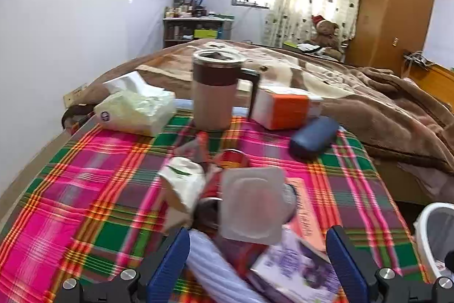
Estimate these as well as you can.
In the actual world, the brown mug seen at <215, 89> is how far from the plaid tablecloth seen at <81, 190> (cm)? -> 25.6 cm
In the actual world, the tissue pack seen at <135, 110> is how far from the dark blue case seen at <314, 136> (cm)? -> 31.4 cm
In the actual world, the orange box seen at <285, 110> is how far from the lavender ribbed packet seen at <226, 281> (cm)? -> 32.1 cm
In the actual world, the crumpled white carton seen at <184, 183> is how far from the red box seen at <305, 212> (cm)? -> 13.9 cm
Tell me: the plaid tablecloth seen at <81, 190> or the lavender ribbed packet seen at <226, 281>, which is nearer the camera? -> the lavender ribbed packet
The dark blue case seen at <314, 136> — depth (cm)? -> 38.8 cm
